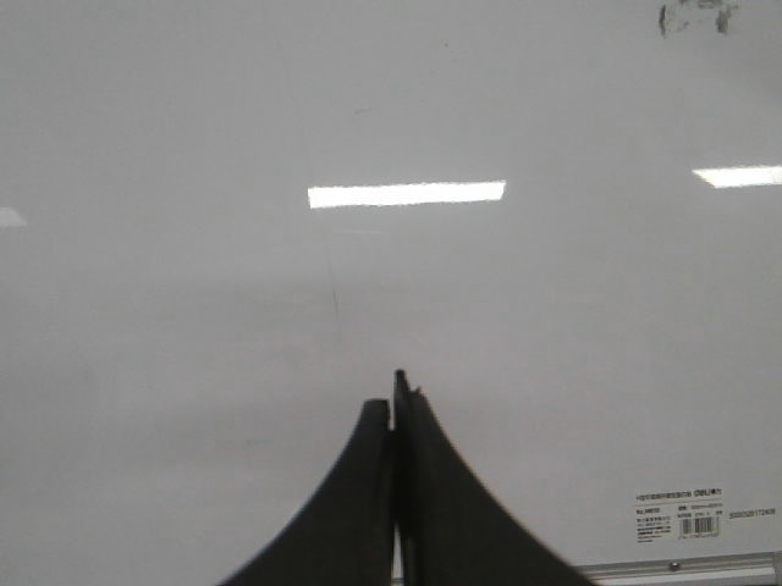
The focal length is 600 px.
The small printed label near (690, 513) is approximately 0.028 metres in width.
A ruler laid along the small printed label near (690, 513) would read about 0.051 metres.
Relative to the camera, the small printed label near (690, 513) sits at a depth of 0.342 metres.
